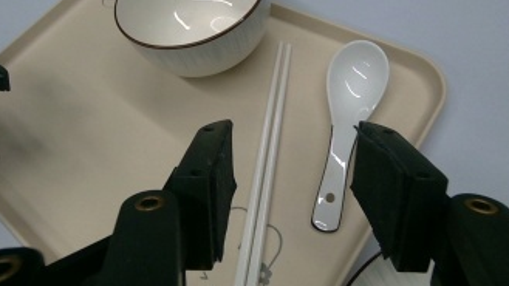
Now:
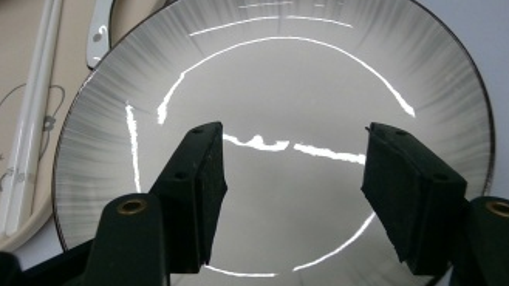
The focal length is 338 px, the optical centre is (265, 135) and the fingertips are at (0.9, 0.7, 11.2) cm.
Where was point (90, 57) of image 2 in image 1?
[319, 219]
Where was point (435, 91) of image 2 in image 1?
out of view
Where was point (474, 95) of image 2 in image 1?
out of view
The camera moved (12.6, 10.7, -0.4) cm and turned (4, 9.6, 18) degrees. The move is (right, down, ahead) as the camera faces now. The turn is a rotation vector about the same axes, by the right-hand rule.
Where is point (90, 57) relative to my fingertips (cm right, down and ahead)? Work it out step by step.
Same point in image 1: (319, 219)
Lens distortion: small
With the camera's turn undone = (319, 219) rotated by (-4, -9.6, -18) degrees = (290, 230)
Parallax in x = 290 − 90 = 200 px
Pixels from centre = 290 − 265 = 25 px
Depth = (focal length × move right − pixels from centre × move ahead) ÷ parallax = (338 × 12.6 − 25 × (-0.4)) ÷ 200 = (4258.8 − (-10)) ÷ 200 = 4268.8 ÷ 200 = 21.3 cm
Right of the camera = (x − centre x) × depth ÷ focal length = (90 − 265) × 21.3 ÷ 338 = -11.0 cm
Down from the camera = (y − centre y) × depth ÷ focal length = (57 − 135) × 21.3 ÷ 338 = -4.9 cm
Offset = (right, down, depth) − fingertips = (-11.0, -4.9, 21.3) − (0.9, 0.7, 11.2) = (-11.9, -5.6, 10.1) cm
Between the fingers? no
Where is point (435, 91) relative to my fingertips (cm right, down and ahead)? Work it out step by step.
Same point in image 1: out of view, so can't triangulate
Estimated depth ≈ 14.3 cm
Right of the camera = (x − centre x) × depth ÷ focal length = (435 − 265) × 14.3 ÷ 338 = 7.2 cm
Down from the camera = (y − centre y) × depth ÷ focal length = (91 − 135) × 14.3 ÷ 338 = -1.9 cm
Offset = (right, down, depth) − fingertips = (7.2, -1.9, 14.3) − (0.9, 0.7, 11.2) = (6.3, -2.6, 3.1) cm
Between the fingers? no
